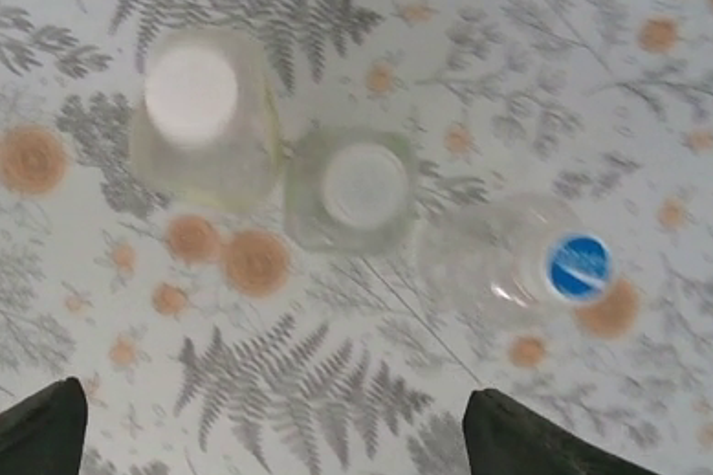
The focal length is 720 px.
How much further along its pointing direction must the tool tip go to reach the level of the blue cap, in centimetres? Use a full sentence.
Answer: Measured along the approach axis, the fingertips are short of the blue cap by 11.0 cm.
For alignment with the blue cap, is a left correction of the hand required?
Answer: No
